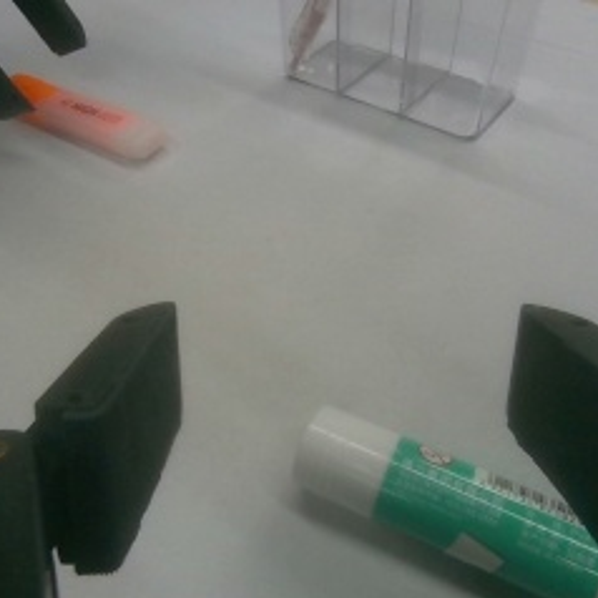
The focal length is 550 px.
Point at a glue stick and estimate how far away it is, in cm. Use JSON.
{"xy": [501, 526], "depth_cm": 13.7}
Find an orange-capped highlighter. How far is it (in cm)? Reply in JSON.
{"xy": [79, 119], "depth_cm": 29.4}
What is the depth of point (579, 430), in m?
0.082
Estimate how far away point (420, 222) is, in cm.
24.8
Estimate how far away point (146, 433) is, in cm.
7.8
